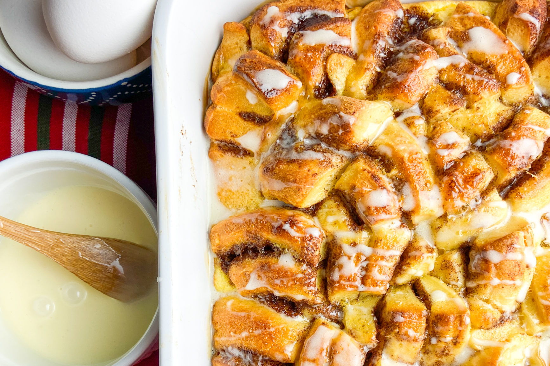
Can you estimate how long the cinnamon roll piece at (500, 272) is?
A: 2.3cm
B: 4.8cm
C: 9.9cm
B
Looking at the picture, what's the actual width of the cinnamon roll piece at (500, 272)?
2.7cm.
